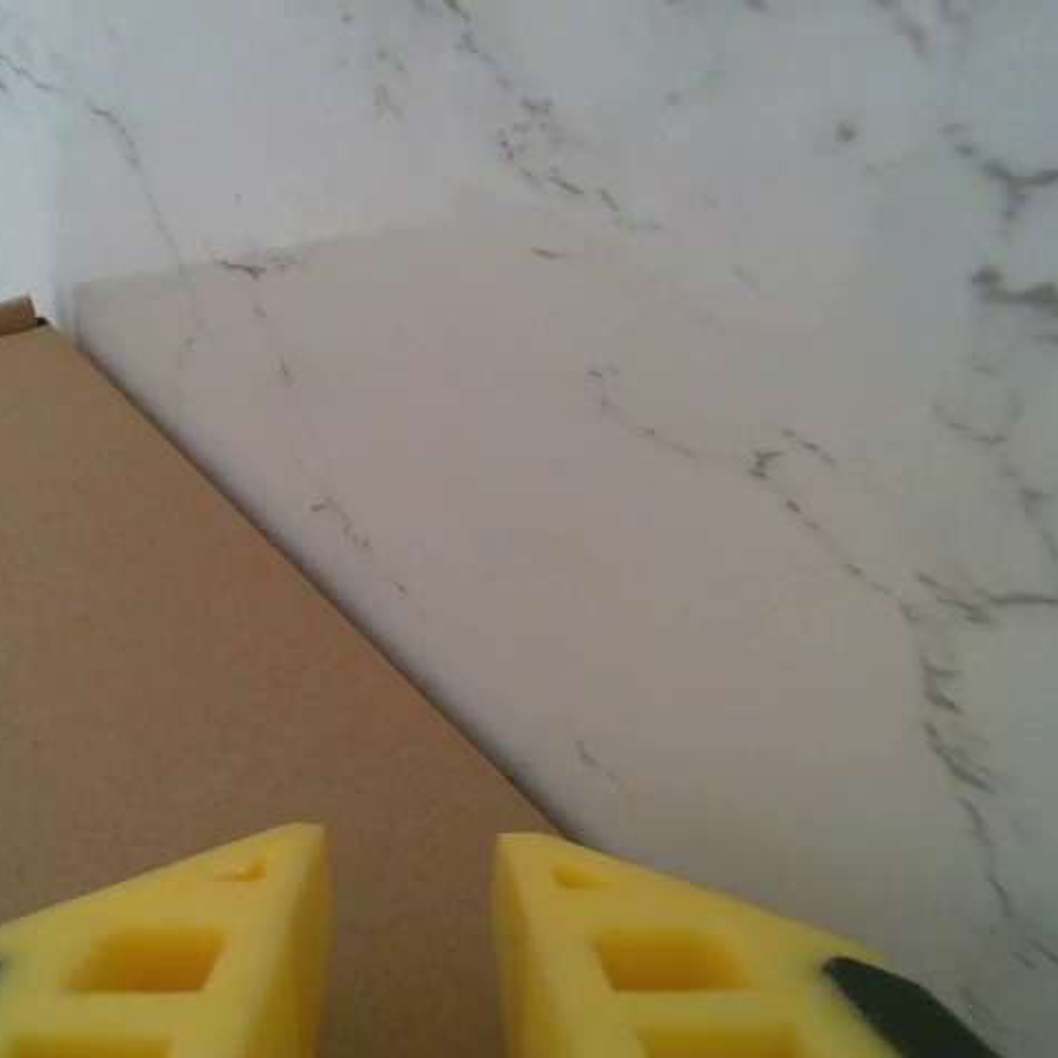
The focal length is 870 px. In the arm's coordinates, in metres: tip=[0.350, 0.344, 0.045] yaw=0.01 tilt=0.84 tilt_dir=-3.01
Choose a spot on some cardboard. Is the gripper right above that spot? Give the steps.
Cardboard: at (18, 673)
Going straight down, the gripper lands at: (601, 733)
Error right in the picture ~ -0.063 m
Error up in the picture ~ 0.000 m
Picture right, in the arm's axes = (cos(yaw), sin(yaw)) = (cos(0.01), sin(0.01)) = (1.000, 0.010)
Picture up, in the arm's axes = (-sin(yaw), cos(yaw)) = (-0.010, 1.000)
Move = error right * picture right + error up * picture up = -0.063 * (1.000, 0.010) + 0.000 * (-0.010, 1.000) = (-0.063, -0.001) m
Goal = tip + move = (0.350, 0.344) + (-0.063, -0.001) = (0.287, 0.343) m
Length of the move = sqrt((-0.063)**2 + (-0.001)**2) = 0.063 m
Lined up (within 0.02 m)? 0.063 >= 0.02, so no
